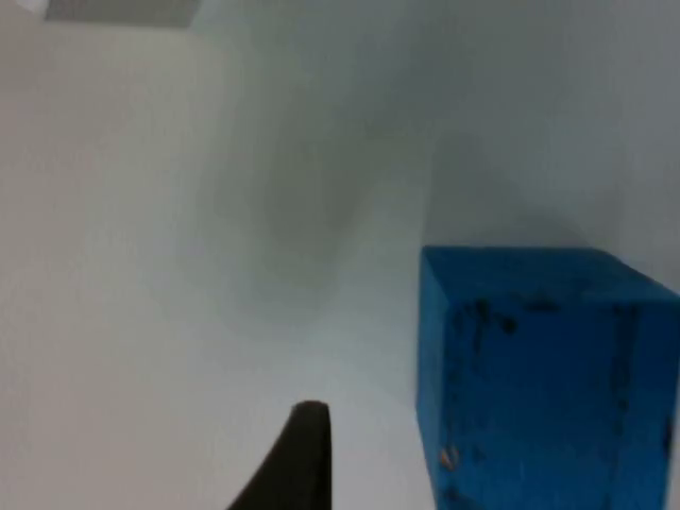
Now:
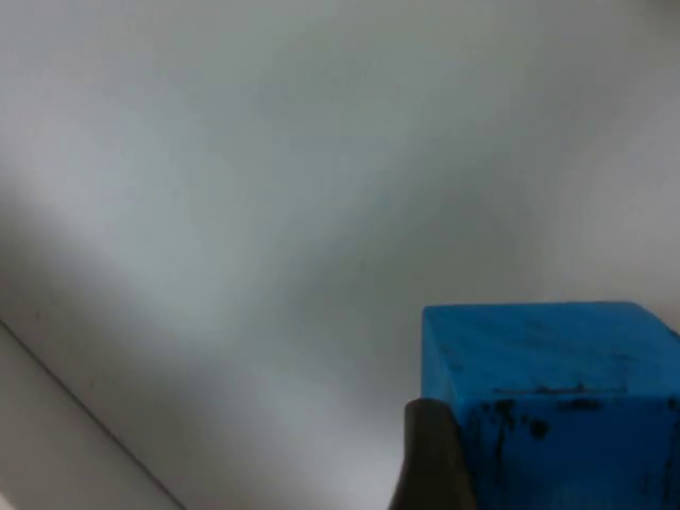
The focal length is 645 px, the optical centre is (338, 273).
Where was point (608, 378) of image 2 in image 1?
moved
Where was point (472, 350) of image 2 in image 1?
moved
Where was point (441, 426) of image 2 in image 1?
on the gripper
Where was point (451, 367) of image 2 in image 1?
moved
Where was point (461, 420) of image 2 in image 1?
on the gripper
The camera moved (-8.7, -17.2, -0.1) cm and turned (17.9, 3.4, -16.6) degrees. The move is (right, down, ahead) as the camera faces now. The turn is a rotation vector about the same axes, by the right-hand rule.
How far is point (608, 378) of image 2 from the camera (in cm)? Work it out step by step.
In image 1: it moved, so can't triangulate
Depth ≈ 11.8 cm
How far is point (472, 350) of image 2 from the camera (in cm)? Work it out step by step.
In image 1: it moved, so can't triangulate
Depth ≈ 13.1 cm
